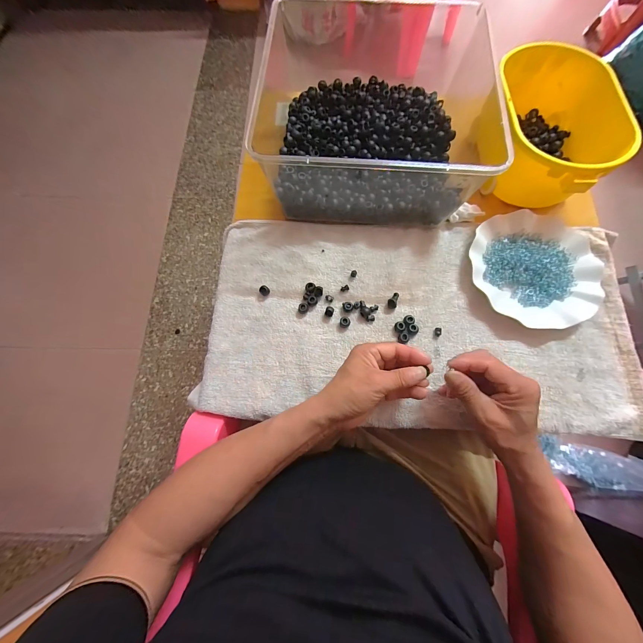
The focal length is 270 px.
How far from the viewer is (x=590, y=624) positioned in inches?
9.99

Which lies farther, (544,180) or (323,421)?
(544,180)

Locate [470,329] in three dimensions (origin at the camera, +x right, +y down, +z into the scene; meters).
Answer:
(0.216, 0.011, 0.393)

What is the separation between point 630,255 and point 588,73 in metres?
1.390

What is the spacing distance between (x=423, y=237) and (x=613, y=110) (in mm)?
311

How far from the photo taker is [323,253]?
1.402 feet

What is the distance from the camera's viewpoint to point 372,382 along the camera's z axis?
294 mm

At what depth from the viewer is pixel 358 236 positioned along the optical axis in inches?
17.23

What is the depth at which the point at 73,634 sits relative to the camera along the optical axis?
206mm

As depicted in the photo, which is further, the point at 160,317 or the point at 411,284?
the point at 160,317

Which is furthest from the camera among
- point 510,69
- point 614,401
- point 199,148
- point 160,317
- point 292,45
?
point 292,45

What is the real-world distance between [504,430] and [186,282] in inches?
39.13

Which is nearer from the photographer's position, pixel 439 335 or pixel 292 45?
pixel 439 335

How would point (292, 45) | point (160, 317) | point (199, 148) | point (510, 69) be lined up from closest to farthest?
point (510, 69)
point (160, 317)
point (199, 148)
point (292, 45)

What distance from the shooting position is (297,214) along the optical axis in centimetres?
41.3

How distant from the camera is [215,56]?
133.4cm

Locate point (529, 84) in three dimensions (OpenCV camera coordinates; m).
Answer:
(0.351, -0.401, 0.459)

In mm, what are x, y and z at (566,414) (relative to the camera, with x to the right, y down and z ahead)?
(326, 124, 360)

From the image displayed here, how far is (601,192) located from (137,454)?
2227mm

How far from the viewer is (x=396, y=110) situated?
45.3 cm

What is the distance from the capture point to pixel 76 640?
0.205 m

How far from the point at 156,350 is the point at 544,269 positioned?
102.3 centimetres

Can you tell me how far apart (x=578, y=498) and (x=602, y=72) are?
0.985 metres
